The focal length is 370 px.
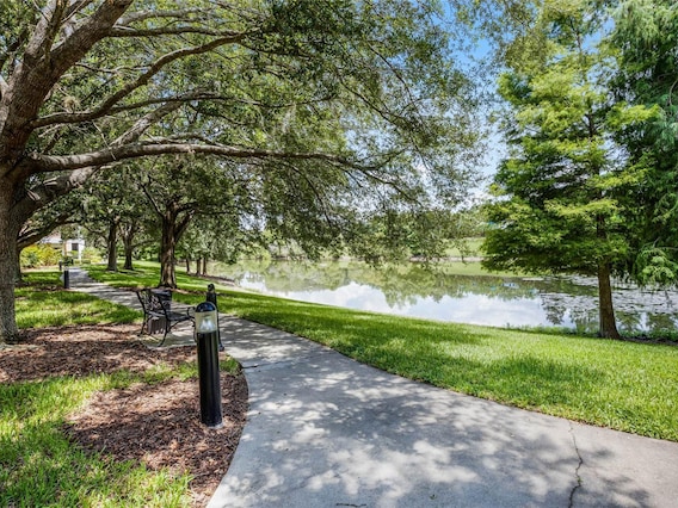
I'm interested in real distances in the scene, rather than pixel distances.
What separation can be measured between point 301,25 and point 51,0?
3794 millimetres

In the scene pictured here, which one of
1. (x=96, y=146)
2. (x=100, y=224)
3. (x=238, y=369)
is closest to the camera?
(x=238, y=369)

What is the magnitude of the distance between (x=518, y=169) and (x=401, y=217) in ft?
19.6

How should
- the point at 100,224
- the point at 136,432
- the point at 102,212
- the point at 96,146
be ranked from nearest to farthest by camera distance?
the point at 136,432 → the point at 96,146 → the point at 102,212 → the point at 100,224

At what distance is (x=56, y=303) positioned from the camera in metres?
11.0

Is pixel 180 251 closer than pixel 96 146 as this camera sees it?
No

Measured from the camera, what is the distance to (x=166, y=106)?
744 centimetres

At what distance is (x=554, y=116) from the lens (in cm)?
1058

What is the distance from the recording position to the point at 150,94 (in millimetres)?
8705

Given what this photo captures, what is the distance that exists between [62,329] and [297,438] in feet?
22.5

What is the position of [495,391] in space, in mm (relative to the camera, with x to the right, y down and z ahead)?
(1937, 1698, 4543)

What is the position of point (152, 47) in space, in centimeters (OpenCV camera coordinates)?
(-366, -407, 744)

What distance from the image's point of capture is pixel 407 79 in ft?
19.9

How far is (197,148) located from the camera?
20.9ft

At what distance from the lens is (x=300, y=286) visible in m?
33.5

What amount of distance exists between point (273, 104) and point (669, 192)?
10466 mm

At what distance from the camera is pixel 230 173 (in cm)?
1013

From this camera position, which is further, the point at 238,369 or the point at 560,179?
the point at 560,179

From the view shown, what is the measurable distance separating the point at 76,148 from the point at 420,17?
10327mm

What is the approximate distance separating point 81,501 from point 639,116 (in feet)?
43.6

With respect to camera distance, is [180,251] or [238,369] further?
[180,251]

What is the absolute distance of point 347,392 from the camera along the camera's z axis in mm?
4564

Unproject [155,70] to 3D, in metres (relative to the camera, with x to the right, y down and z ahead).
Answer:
(-2.55, -2.56, 5.29)
